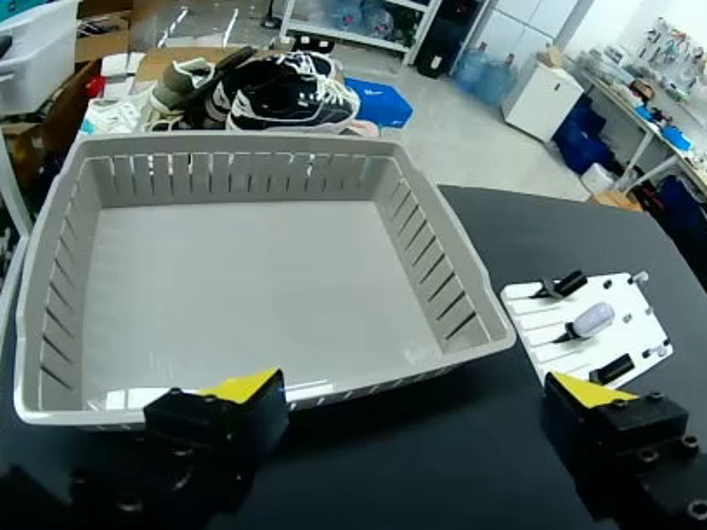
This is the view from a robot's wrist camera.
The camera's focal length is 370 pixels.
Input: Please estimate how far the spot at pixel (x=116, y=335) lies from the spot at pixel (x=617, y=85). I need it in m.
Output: Close to 3.653 meters.
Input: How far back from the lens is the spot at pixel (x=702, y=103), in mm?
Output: 1808 millimeters, roughly.
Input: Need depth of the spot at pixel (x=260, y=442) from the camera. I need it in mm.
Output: About 90 millimeters from the camera.
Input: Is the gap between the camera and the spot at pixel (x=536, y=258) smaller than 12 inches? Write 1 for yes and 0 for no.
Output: 0
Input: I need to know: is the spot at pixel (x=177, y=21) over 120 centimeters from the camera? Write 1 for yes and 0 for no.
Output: 1
